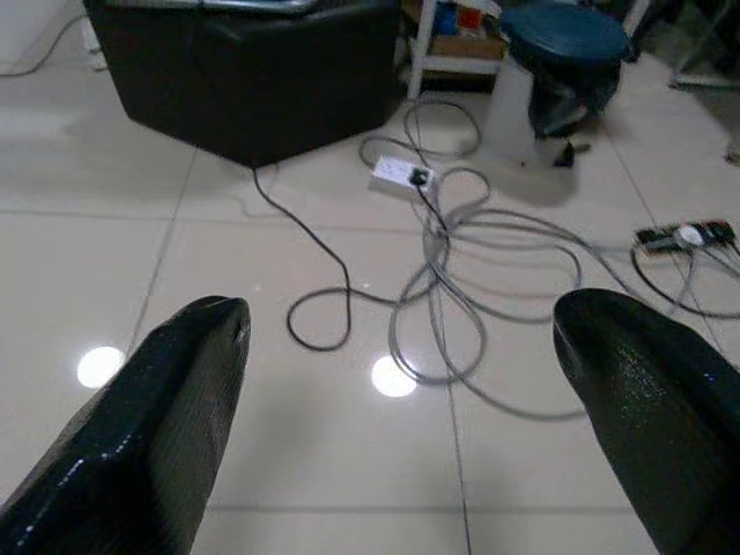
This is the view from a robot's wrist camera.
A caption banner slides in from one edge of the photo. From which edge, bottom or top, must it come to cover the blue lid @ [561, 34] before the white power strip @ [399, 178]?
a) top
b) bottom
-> a) top
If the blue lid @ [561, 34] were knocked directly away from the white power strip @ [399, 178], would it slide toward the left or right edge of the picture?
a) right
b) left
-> a) right
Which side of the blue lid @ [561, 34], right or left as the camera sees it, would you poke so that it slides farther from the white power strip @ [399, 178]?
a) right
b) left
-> b) left
